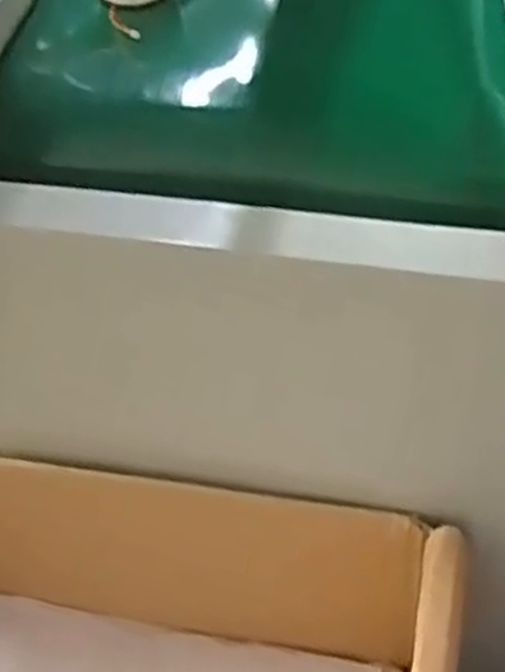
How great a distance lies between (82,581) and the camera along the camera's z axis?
0.82 meters

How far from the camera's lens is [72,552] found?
2.648ft

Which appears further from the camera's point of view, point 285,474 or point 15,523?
point 15,523

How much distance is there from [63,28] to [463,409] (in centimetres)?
38.9

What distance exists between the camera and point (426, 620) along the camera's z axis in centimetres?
56.0

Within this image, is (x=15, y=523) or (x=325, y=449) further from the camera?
(x=15, y=523)

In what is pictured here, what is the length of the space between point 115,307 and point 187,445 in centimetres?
14.0

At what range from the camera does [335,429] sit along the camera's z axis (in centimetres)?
67.2

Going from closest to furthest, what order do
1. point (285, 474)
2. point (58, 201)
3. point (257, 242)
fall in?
point (257, 242), point (58, 201), point (285, 474)

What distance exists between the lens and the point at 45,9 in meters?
0.63

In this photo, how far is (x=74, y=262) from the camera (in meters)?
0.60

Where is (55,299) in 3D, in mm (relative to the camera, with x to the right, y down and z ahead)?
(-135, -25, 615)

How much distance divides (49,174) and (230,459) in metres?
0.26

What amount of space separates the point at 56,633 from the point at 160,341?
352 millimetres

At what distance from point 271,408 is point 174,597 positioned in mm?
256

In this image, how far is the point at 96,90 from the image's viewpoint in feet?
2.18

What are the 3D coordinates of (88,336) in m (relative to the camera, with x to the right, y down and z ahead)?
(-0.116, 0.000, 0.639)

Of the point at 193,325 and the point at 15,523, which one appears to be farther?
the point at 15,523

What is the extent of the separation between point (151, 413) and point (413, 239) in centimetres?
28.4

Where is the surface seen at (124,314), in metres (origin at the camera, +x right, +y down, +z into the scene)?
(-0.090, -0.015, 0.633)

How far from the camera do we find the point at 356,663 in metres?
0.81

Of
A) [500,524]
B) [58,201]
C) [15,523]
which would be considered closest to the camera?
[58,201]

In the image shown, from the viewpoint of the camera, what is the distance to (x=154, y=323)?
0.64 metres
